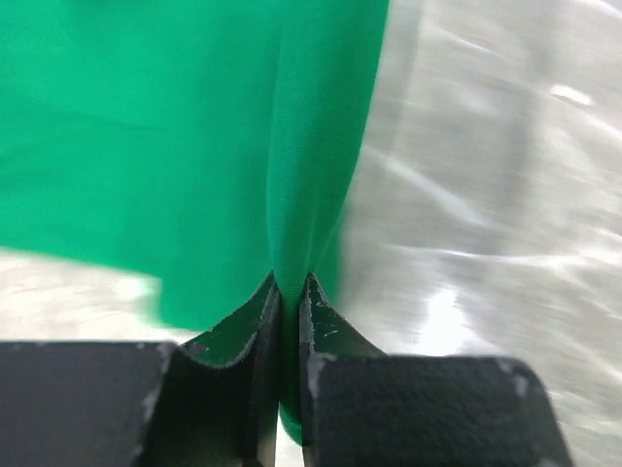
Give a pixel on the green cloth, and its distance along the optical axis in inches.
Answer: (147, 127), 8.9 inches
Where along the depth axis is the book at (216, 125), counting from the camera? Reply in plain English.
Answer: I don't see any book in this image.
